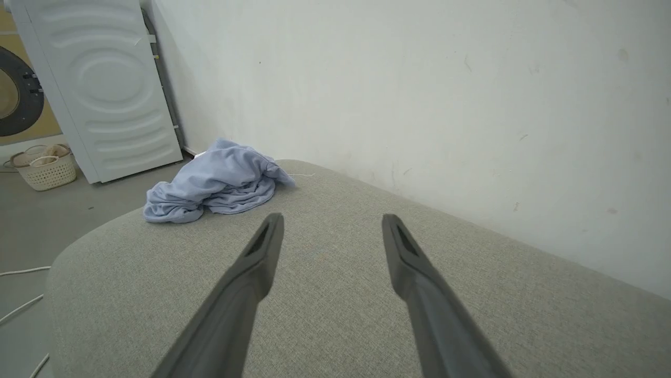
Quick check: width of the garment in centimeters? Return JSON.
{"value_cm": 11.2}
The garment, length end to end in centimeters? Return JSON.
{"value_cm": 21.6}
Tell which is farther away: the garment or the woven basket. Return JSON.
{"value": "woven basket"}
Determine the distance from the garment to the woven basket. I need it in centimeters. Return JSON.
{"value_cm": 152.0}
